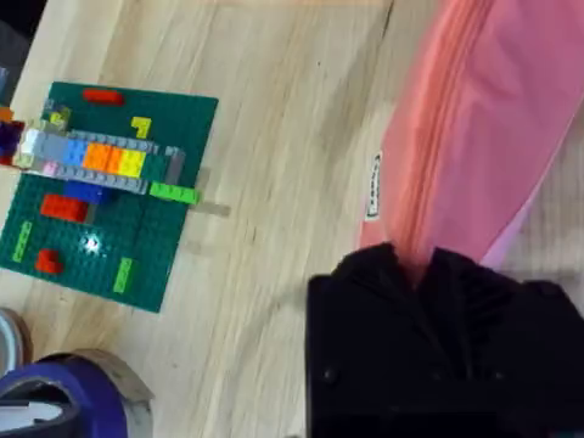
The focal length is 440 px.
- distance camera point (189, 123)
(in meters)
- 0.333 m
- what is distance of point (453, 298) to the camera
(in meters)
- 0.131 m
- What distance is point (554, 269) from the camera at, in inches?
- 9.5 in
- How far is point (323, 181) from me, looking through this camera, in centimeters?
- 29.4 cm
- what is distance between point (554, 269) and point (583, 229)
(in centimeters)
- 2.7 cm
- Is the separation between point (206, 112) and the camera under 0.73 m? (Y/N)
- Y
